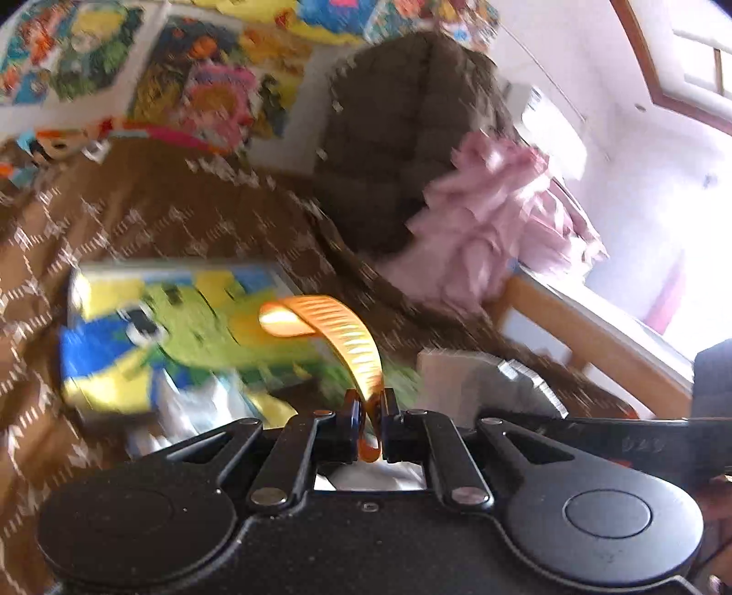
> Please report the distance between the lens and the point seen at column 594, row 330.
About 48.5 centimeters.
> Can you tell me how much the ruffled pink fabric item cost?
No, I can't tell its price from a photo.
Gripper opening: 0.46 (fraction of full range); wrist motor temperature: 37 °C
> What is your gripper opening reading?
0.46 of full range
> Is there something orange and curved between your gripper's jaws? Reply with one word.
Yes
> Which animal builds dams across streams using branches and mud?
The beaver
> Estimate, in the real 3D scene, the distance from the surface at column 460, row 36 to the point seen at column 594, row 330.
About 136.7 centimeters.
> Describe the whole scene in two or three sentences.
A black gripper is in the foreground with a curved orange object at its jaws, over a surface covered by brown patterned fabric. Behind it are a colourful cartoon picture, some crumpled pale items, a dark padded bundle and ruffled pink fabric. Bright cartoon pictures hang on the pale wall, and strong light comes in from the right.
